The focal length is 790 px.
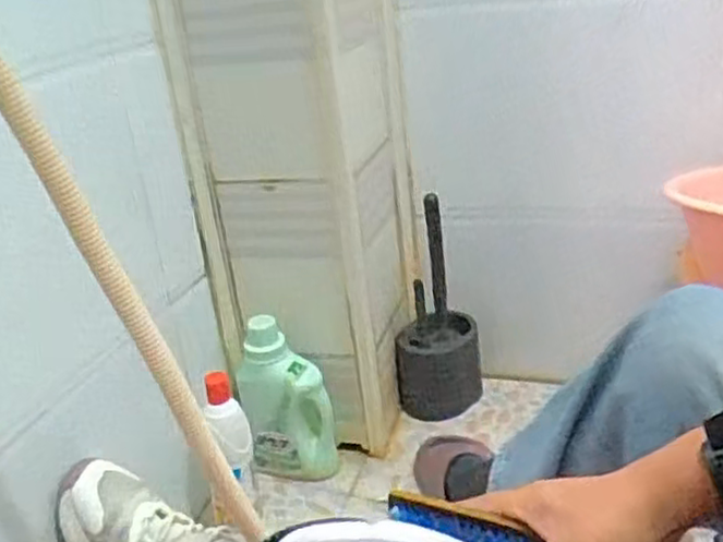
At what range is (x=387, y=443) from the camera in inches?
44.77

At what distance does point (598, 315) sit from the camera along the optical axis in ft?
4.29

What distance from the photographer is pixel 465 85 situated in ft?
3.68

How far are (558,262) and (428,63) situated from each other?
392 mm

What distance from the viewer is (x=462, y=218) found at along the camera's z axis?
1.20 metres

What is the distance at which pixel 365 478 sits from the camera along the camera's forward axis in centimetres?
110.5

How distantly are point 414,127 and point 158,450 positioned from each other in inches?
23.04

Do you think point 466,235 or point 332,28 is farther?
point 466,235

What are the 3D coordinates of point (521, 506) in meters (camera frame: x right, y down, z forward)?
(0.100, 0.147, 0.489)

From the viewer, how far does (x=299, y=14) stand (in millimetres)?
1012

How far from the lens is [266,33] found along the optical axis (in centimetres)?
99.7

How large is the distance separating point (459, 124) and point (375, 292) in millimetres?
283

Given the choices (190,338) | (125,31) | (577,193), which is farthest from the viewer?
(577,193)

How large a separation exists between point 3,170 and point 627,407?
1.868 feet

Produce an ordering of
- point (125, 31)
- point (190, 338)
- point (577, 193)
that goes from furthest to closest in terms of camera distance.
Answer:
point (577, 193), point (190, 338), point (125, 31)

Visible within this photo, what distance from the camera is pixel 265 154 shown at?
3.913 feet

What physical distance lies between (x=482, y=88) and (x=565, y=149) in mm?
153

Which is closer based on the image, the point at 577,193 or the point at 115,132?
the point at 115,132

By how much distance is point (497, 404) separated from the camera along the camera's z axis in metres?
1.21

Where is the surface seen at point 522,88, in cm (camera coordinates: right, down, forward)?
(23.1, -26.1, 112.9)

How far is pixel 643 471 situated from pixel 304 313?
66.3 centimetres

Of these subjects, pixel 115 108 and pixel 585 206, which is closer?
pixel 115 108

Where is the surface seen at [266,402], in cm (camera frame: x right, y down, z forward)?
(-12.9, 18.0, 107.0)
